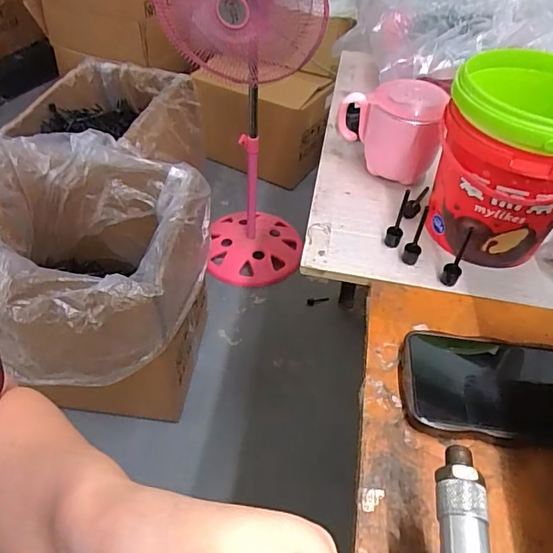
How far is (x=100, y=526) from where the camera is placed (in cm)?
16.1

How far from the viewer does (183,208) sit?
0.864 meters

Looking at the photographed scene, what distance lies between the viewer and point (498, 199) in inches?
15.65

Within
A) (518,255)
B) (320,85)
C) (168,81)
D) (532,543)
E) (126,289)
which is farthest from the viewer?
(320,85)

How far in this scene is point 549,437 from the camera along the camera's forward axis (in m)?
0.339

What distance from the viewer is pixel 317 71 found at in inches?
57.24

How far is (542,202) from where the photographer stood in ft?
1.280

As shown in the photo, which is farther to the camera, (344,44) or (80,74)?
(80,74)

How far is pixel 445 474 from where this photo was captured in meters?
0.255

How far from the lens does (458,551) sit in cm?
23.1

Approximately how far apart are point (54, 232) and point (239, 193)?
0.707 metres

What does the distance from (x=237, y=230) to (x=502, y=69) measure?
42.35 inches

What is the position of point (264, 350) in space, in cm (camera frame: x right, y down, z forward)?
(-3.0, 18.2, 123.4)

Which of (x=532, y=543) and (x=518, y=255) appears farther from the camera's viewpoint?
(x=518, y=255)

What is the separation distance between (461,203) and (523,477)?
0.705ft

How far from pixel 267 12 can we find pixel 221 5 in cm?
8.5

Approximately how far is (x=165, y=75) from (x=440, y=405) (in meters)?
1.153

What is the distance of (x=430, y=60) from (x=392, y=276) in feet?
0.818

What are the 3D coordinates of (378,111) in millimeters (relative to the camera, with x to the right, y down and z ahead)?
(103, -167, 489)

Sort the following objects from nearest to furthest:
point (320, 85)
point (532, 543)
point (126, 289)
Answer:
1. point (532, 543)
2. point (126, 289)
3. point (320, 85)

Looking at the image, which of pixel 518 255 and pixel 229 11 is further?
pixel 229 11

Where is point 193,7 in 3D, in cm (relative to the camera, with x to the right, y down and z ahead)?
(-16.3, -52.9, 93.2)

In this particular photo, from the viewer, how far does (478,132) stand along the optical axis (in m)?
0.374
